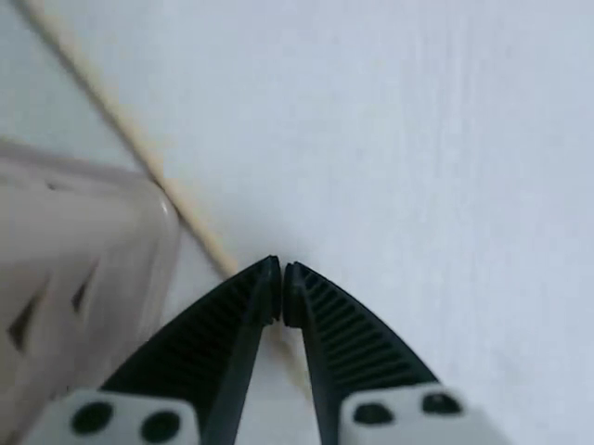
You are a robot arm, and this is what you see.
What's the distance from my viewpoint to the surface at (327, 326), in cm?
10.5
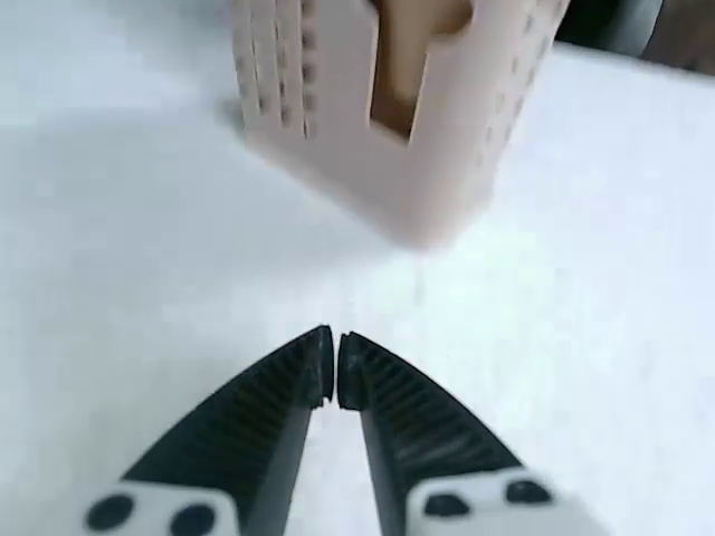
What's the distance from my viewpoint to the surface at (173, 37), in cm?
39.5
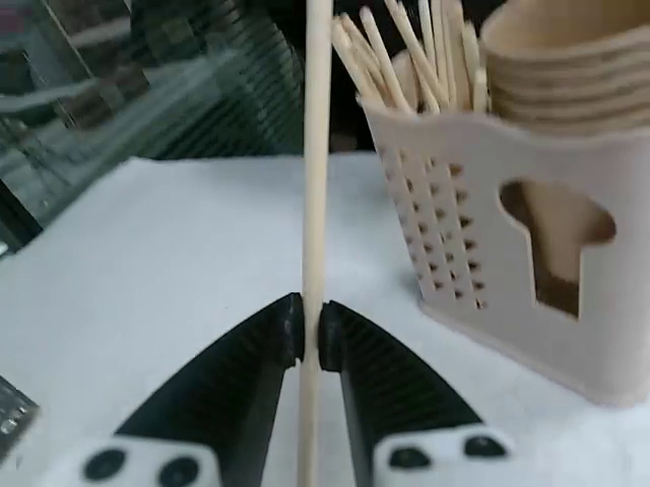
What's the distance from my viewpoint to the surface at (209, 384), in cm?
9.7
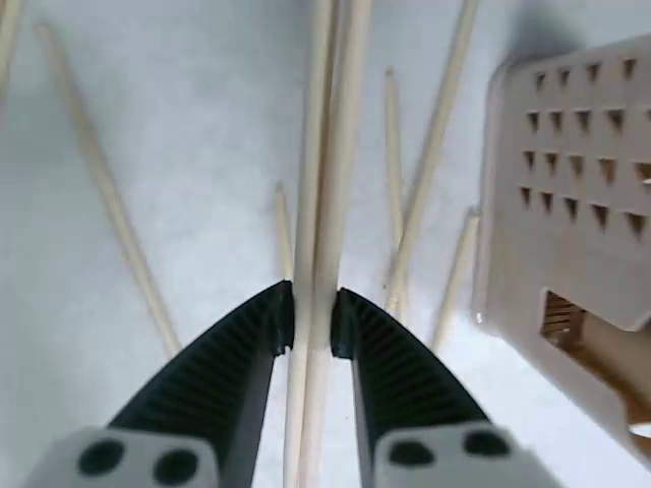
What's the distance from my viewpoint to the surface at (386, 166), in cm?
22.4
